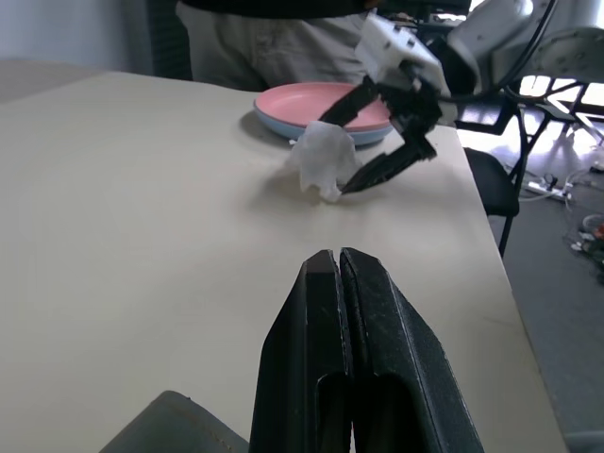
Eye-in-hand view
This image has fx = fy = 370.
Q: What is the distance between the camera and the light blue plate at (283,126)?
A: 425 millimeters.
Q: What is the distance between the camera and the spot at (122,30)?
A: 945 millimeters.
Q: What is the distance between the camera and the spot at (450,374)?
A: 62 millimeters.
